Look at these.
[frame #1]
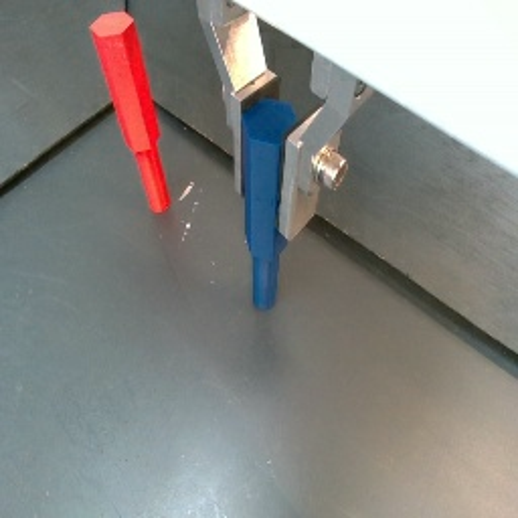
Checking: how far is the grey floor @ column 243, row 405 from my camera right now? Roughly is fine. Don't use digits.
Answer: Seventeen centimetres.
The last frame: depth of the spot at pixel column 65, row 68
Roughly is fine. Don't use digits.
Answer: Twenty-seven centimetres.
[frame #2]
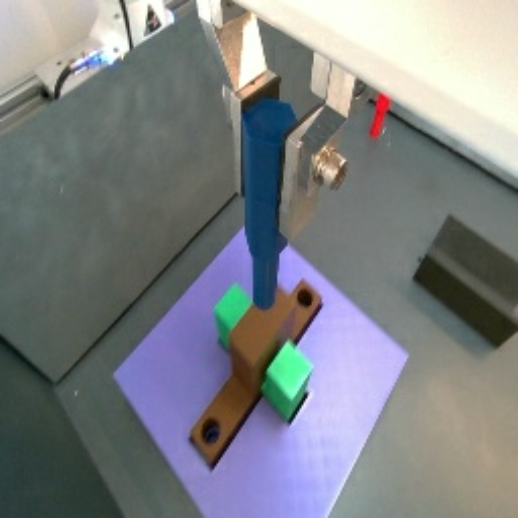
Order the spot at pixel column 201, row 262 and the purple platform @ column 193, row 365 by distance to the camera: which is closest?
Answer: The purple platform @ column 193, row 365.
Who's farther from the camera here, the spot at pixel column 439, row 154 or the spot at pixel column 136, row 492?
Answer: The spot at pixel column 439, row 154.
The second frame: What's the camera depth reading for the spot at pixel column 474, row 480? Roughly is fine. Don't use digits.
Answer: Thirty-four centimetres.
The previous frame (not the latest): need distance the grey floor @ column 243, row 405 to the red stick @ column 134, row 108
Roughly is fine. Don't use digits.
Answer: Fourteen centimetres.
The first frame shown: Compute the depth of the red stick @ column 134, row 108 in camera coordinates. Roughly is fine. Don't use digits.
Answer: Eighteen centimetres.
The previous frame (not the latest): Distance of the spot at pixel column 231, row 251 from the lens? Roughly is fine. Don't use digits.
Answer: Twenty-two centimetres.
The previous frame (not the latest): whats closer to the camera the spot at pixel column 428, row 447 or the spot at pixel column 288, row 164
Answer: The spot at pixel column 288, row 164.
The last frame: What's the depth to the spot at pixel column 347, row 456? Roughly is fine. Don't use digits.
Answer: Thirty centimetres.
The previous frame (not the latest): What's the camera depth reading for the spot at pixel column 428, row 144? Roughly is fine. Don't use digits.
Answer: Nineteen centimetres.
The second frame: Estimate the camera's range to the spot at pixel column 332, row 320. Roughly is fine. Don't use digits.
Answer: Thirty-six centimetres.
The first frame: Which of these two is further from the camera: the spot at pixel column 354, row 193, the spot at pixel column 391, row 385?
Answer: The spot at pixel column 354, row 193.
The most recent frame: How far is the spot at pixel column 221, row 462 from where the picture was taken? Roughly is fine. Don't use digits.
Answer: Thirty centimetres.
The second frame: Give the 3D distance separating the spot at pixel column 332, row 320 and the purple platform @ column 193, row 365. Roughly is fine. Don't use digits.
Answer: Sixteen centimetres.
